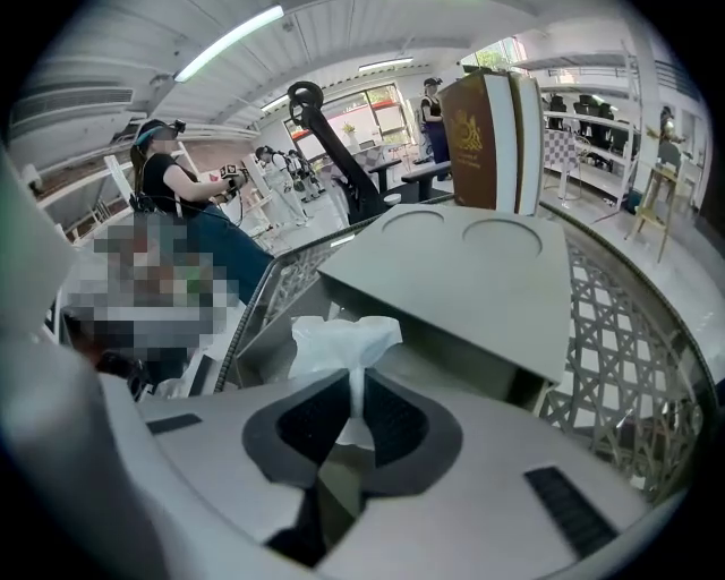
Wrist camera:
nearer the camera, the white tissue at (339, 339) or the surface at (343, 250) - The white tissue at (339, 339).
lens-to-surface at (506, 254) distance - 12 cm.
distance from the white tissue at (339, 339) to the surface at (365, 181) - 71 cm.
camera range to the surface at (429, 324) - 11 cm.
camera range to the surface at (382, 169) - 103 cm.
